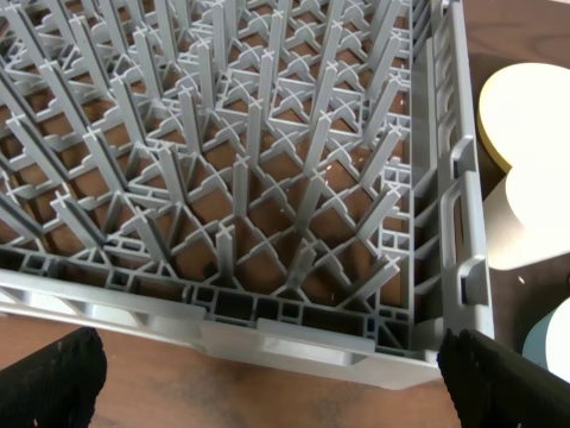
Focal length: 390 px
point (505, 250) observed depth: 309 mm.
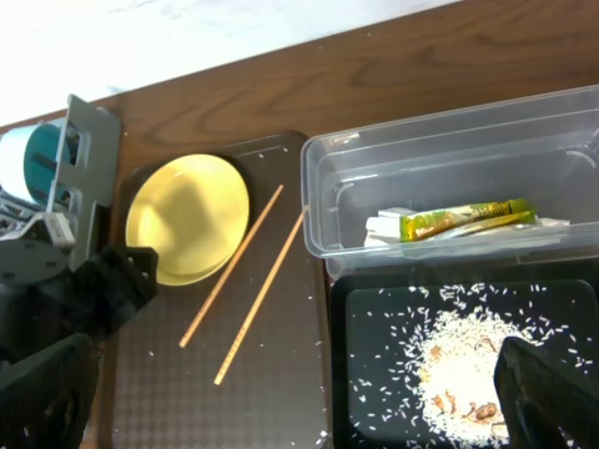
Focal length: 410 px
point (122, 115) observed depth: 668 mm.
